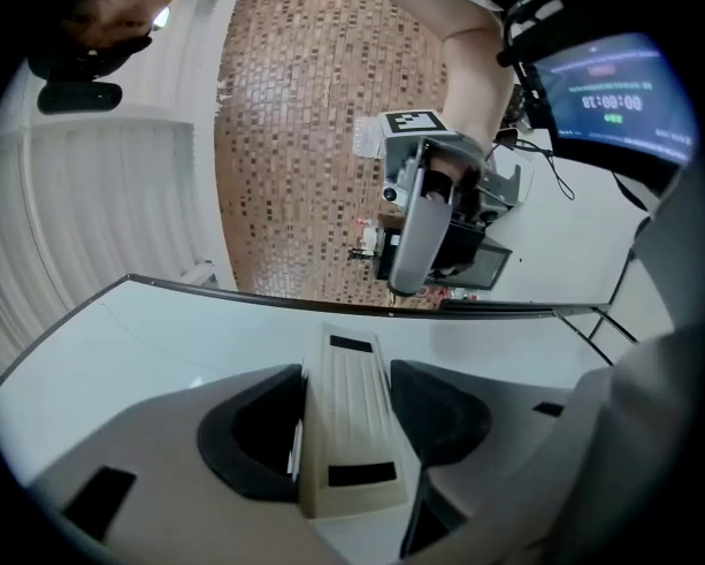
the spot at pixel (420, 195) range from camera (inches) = 5.1
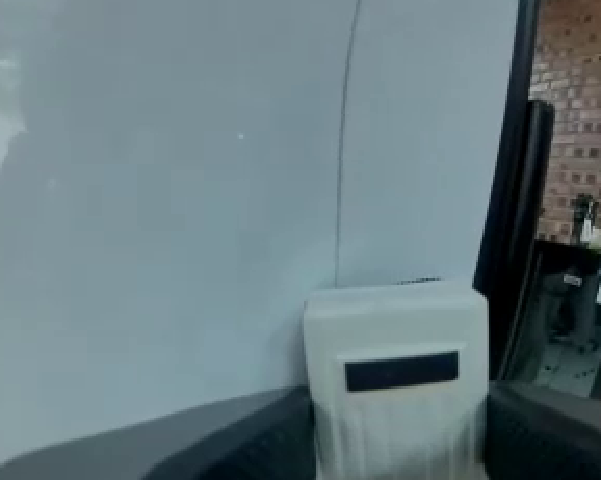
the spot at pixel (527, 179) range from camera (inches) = 5.0
